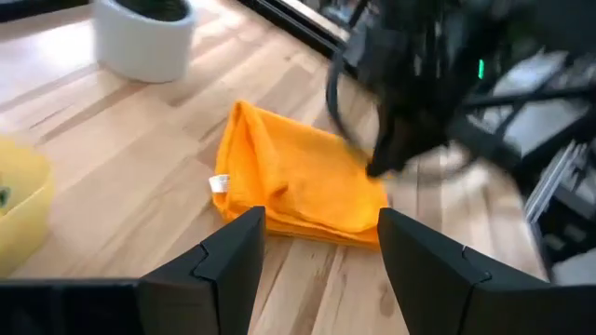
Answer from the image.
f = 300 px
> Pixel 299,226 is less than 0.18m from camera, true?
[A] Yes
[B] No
B
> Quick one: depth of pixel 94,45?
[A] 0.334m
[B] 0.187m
A
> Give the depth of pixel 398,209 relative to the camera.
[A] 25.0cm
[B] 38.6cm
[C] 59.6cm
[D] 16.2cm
B
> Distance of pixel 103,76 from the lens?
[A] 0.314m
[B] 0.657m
A
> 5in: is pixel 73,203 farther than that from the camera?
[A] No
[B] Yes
B
